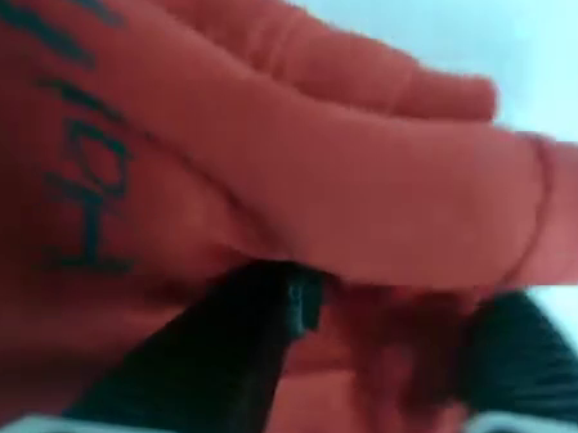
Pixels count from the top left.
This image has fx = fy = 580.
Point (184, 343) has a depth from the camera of 10 centimetres.
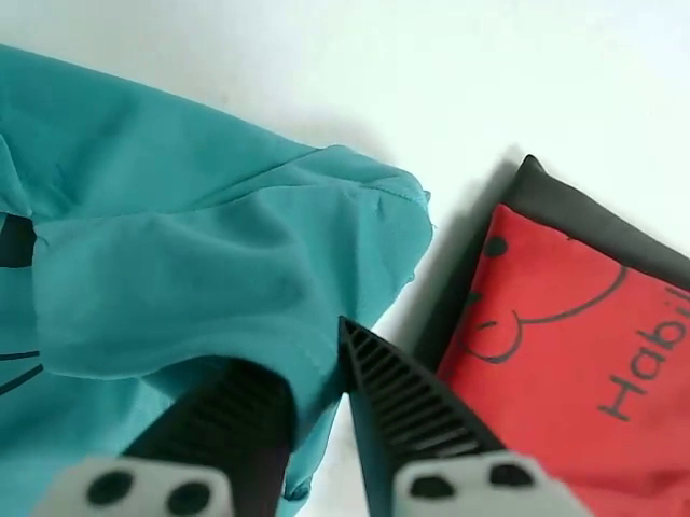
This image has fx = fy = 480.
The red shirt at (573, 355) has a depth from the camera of 20 centimetres.
